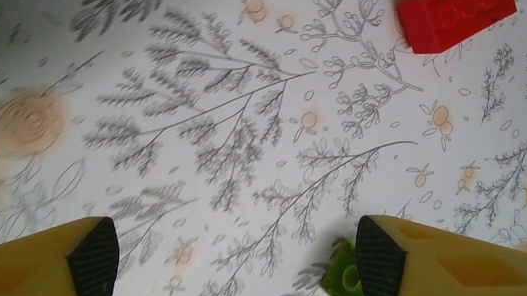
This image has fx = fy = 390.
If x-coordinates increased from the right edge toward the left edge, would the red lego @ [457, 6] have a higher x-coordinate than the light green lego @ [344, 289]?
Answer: No.
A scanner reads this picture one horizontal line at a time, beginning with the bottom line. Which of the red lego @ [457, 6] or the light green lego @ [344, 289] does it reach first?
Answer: The light green lego.
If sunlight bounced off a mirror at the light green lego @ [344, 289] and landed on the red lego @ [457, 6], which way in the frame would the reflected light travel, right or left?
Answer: Right.
